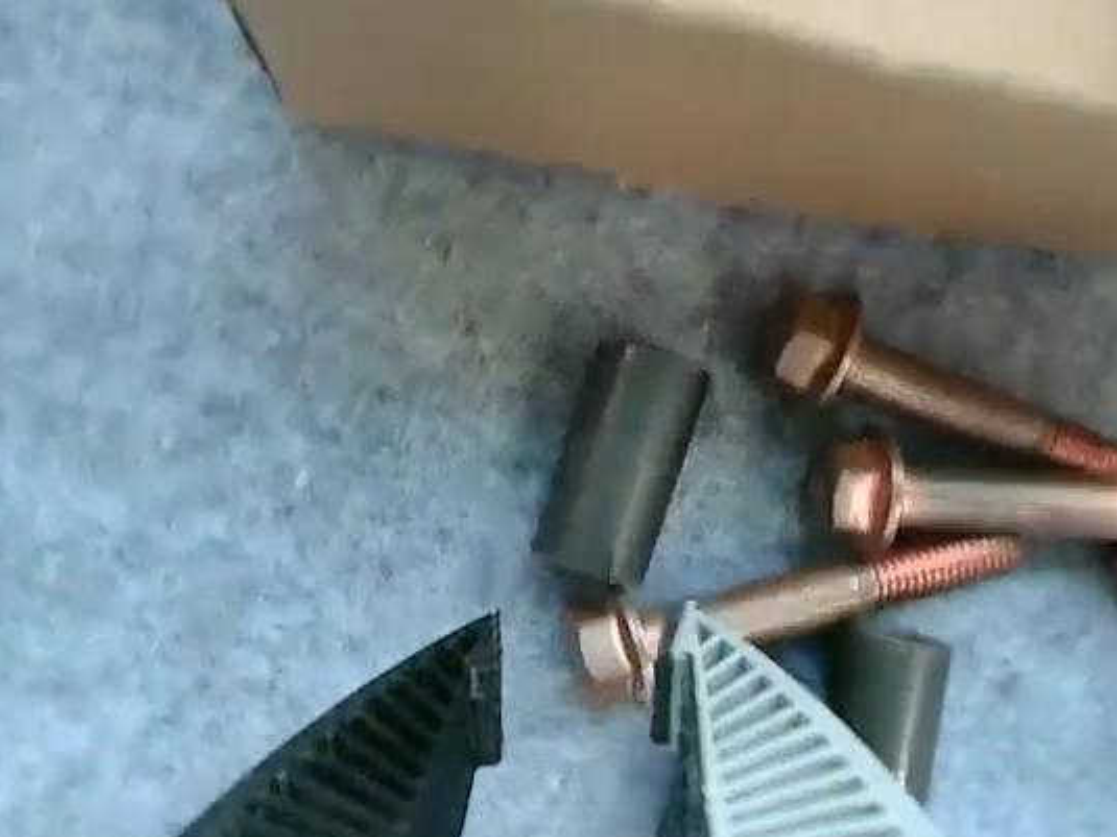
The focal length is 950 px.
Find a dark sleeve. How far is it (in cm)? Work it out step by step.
Position in the image: (623, 466)
Endpoints: (563, 450), (673, 489)
Apparent size = √((673 − 563)² + (489 − 450)²) = 117 px
True size ≈ 1.6 cm
Distance = focal length × true size / apparent size = 950 × 1.6 / 117 = 13.0 cm
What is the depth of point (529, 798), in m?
0.14
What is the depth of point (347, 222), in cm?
13.3
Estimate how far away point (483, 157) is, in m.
0.13
